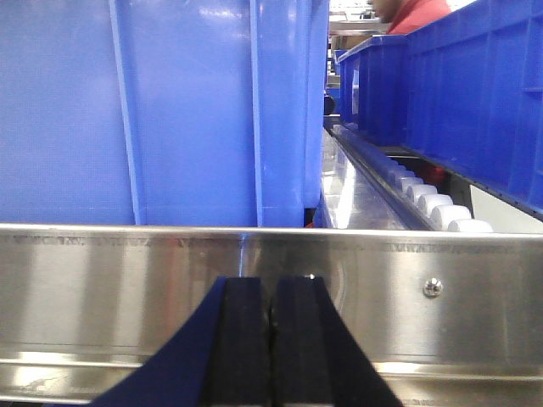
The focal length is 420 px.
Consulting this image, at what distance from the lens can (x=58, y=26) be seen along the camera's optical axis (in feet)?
0.688

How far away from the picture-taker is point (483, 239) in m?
0.177

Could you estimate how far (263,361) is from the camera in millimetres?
77

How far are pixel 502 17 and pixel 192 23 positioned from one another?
10.40 inches

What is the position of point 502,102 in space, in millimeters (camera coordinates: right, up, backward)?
(204, 69, -355)

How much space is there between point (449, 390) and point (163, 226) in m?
0.167

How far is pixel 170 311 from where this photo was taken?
0.675ft

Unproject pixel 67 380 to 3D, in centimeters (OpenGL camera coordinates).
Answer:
(-9.7, -9.9, -21.1)

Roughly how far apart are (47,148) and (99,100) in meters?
0.042

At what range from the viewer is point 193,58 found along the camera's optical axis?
0.212 meters

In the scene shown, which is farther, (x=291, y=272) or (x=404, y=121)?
(x=404, y=121)

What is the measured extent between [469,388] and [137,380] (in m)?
0.212

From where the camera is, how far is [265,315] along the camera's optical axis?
9.2cm

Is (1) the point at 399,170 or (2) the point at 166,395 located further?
(1) the point at 399,170

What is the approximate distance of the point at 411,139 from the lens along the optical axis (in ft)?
1.870

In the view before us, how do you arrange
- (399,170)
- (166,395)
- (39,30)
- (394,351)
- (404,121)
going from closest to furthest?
(166,395) → (394,351) → (39,30) → (399,170) → (404,121)

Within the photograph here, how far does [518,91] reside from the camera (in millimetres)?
329

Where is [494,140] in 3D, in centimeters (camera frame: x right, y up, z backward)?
(20.3, 3.8, -36.5)

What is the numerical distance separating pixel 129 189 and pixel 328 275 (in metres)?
0.117

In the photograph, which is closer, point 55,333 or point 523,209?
point 55,333

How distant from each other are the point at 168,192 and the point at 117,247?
4.3 cm

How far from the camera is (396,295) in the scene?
0.625 feet

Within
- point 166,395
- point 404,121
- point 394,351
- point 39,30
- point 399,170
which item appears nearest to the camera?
point 166,395
